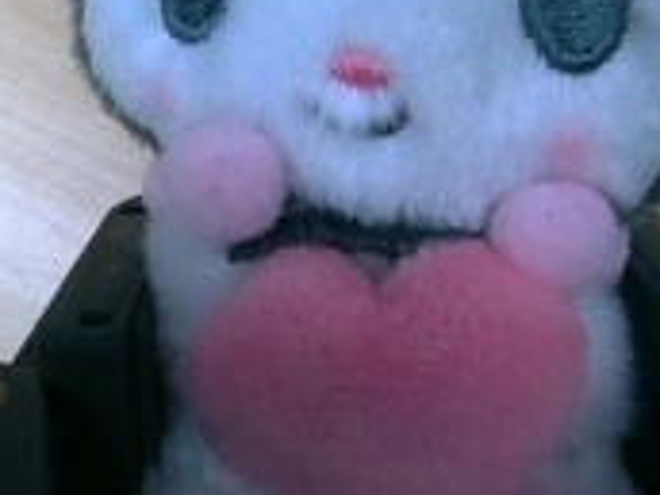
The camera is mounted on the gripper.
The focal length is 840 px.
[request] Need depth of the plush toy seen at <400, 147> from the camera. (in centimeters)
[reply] Around 7.5cm.
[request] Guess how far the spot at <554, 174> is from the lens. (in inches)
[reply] Around 3.0in.
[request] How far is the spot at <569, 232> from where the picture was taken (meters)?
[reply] Around 0.076m.
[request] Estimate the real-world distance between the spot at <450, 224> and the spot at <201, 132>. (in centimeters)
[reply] Around 2.5cm.
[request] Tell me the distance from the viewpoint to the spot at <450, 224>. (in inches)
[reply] Around 3.1in.
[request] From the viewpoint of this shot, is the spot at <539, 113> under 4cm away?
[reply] No.
